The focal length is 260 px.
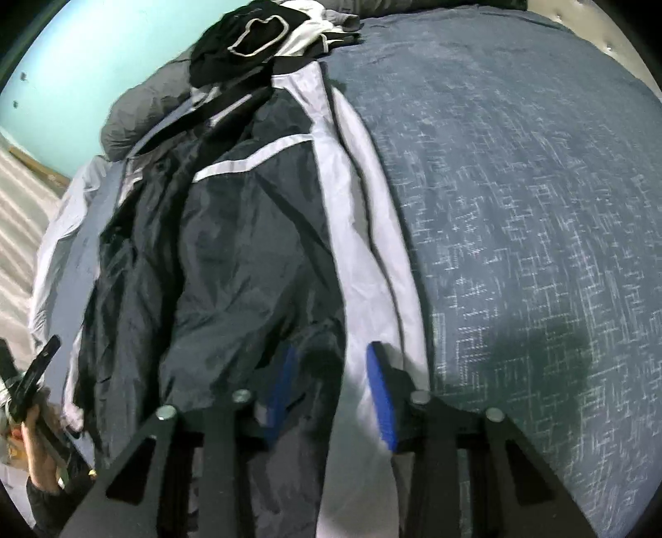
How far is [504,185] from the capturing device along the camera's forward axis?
0.492 ft

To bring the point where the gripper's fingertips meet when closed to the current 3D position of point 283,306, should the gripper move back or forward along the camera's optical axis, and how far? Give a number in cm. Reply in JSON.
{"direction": "forward", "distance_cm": 3.3}

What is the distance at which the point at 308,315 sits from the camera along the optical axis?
0.16 metres

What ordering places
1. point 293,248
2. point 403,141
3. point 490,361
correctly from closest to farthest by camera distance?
point 490,361 < point 293,248 < point 403,141

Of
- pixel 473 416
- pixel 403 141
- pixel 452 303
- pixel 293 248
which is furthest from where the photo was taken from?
pixel 403 141

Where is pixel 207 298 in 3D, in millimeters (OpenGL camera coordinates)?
(-100, -10, -190)

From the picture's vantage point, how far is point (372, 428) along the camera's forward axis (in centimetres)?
11.4

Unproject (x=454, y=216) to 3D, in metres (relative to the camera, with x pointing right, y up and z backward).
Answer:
(0.088, 0.050, -0.165)

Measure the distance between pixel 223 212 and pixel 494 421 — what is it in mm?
230

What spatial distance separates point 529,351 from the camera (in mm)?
113

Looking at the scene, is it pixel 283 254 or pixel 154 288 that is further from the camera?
pixel 154 288

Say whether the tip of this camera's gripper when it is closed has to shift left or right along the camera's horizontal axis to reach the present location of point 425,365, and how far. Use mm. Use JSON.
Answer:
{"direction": "right", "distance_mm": 50}

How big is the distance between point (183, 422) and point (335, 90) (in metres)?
0.33

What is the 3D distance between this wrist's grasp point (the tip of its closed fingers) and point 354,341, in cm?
1.6

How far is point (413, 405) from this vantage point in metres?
0.07

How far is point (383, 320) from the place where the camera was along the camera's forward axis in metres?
0.14

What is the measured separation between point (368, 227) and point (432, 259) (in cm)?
4.9

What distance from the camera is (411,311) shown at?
13.9 centimetres

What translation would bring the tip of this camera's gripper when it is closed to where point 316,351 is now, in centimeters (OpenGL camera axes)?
(-1.0, -0.3, -2.1)

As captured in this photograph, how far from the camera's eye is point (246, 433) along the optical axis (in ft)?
0.21

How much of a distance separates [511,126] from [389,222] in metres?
0.17

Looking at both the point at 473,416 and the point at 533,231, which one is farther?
the point at 533,231

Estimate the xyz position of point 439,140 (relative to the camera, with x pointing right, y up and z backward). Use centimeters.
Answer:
(9.5, 12.8, -18.6)

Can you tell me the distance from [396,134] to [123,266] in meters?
0.39

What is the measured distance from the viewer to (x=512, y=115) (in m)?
0.16

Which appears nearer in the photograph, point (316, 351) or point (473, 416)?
point (473, 416)

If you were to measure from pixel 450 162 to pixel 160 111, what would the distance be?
3.428 ft
